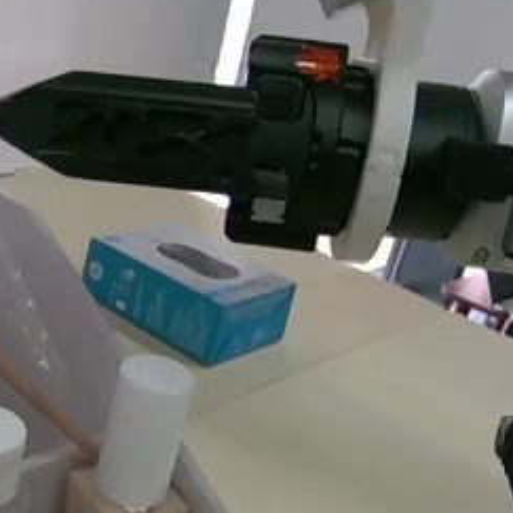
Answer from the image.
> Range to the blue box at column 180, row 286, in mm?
527 millimetres.
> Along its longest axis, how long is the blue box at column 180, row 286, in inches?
5.6 inches.
